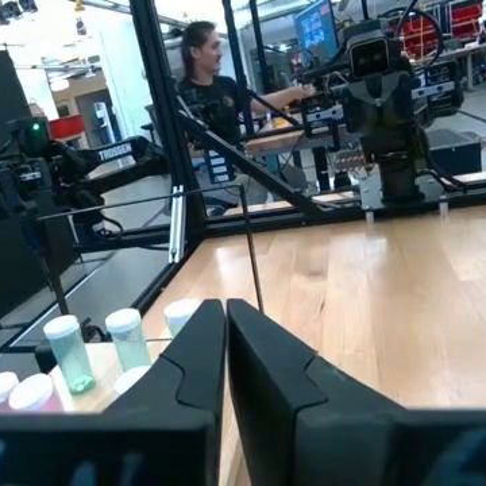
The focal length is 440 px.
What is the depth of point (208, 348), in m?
0.08
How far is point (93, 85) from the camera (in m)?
4.08
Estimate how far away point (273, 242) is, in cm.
72.4
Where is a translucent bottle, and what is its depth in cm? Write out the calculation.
Pixel: (61, 330)
Opposite edges: (58, 317), (82, 391)
Size in the image = sqrt((82 - 58)**2 + (391 - 317)**2) = 78 px
True size ~ 6.6 cm
Distance from the camera = focal length * true size / size in the image = 440 * 6.6 / 78 = 37.2 cm
